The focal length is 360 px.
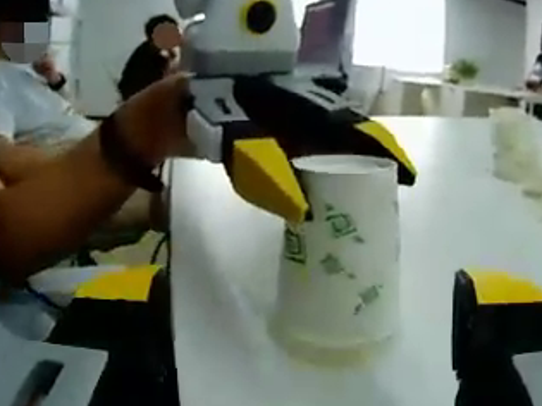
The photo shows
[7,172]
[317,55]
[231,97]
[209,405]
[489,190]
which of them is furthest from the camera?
[317,55]

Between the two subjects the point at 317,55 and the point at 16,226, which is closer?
the point at 16,226

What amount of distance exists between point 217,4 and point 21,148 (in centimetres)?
73.4

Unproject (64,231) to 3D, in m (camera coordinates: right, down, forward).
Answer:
(-0.199, 0.039, 0.315)

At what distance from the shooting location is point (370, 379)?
0.164 m

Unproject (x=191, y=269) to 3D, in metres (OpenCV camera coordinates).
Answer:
(-0.056, 0.049, 0.257)

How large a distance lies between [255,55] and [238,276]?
152 millimetres

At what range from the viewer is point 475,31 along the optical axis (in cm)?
478.3

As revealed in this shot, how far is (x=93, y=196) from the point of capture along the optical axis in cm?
31.5

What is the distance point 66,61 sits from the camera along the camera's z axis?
3.043 metres

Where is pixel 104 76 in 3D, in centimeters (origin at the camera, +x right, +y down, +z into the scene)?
(-224.5, -153.2, 425.6)

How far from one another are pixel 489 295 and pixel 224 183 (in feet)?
1.211

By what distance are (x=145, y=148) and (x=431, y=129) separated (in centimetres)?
68.7

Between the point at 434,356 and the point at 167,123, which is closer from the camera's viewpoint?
the point at 434,356

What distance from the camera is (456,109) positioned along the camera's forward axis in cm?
365.9

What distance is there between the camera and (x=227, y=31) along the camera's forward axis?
0.210 meters

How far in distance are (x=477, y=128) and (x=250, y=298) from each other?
0.840 m

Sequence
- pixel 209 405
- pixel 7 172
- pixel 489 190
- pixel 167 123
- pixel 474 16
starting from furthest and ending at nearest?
pixel 474 16, pixel 7 172, pixel 489 190, pixel 167 123, pixel 209 405

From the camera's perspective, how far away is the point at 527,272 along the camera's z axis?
23.4 centimetres

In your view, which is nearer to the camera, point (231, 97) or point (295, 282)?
point (295, 282)

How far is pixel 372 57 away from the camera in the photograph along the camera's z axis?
492.4 cm

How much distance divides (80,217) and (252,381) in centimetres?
23.7

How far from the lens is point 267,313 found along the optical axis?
0.714ft
